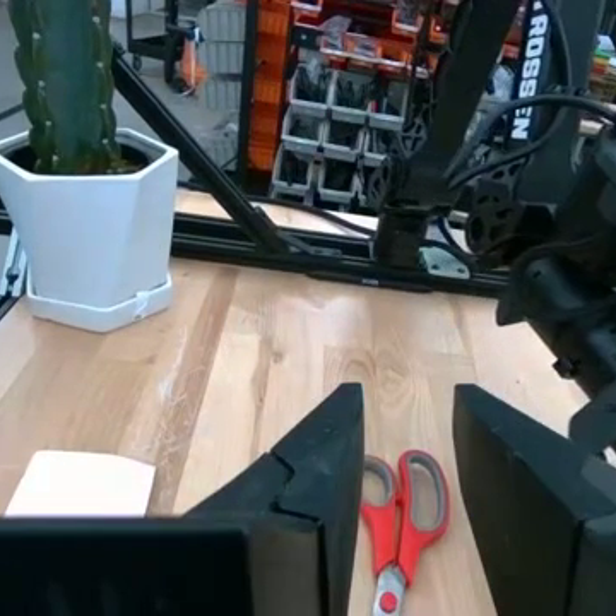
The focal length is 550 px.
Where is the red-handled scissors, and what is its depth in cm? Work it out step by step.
Location: (402, 533)
Edges: (370, 535), (445, 529)
Size in the image = sqrt((445 - 370)^2 + (535 - 529)^2) = 75 px
Actual size ≈ 5.0 cm
Distance from the camera = focal length * actual size / size in the image = 550 * 5.0 / 75 = 36.7 cm
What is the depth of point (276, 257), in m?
0.603
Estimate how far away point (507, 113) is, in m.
0.368
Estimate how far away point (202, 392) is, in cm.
43.3
